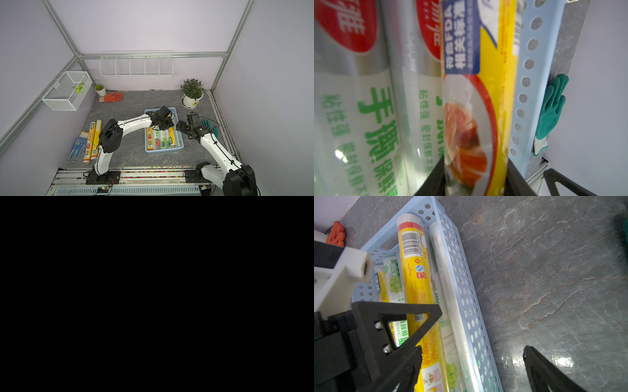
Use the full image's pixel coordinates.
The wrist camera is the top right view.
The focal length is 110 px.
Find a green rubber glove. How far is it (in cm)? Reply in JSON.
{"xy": [551, 108], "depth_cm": 28.1}
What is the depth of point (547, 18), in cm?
8.0
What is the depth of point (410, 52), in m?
0.067
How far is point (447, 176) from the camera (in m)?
0.064
